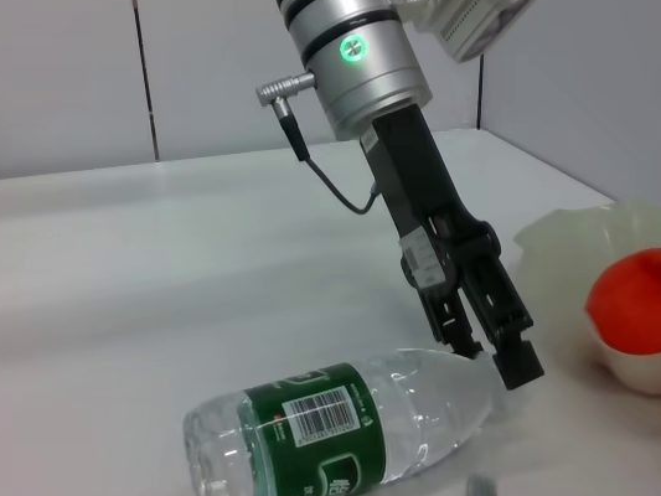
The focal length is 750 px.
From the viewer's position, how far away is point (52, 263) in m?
0.626

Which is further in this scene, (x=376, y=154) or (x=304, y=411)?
(x=376, y=154)

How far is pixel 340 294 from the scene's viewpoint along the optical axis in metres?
0.564

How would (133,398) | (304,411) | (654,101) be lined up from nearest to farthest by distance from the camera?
(304,411) < (133,398) < (654,101)

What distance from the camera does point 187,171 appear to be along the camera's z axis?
832 millimetres

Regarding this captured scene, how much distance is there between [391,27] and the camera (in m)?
0.387

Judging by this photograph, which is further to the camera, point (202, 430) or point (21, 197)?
point (21, 197)

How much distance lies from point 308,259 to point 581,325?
0.235 m

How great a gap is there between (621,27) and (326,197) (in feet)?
1.024

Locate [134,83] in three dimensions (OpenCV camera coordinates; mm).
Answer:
(-216, -181, 829)

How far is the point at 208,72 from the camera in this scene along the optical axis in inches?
33.36

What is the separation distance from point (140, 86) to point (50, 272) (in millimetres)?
296

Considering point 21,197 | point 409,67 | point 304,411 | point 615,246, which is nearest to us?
point 304,411

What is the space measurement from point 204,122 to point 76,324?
39.1 centimetres

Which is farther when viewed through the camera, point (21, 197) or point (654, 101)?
point (21, 197)

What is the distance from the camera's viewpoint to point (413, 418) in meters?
0.357

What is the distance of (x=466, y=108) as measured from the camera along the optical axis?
0.955 meters

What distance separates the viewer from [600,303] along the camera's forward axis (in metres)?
0.448

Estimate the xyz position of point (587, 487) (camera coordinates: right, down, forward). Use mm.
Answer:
(126, 118, 375)

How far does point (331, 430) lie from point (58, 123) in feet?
2.012

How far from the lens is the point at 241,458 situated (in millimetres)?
327

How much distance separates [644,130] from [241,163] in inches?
16.71

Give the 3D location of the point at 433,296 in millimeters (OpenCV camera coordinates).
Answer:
(57, 27, 414)
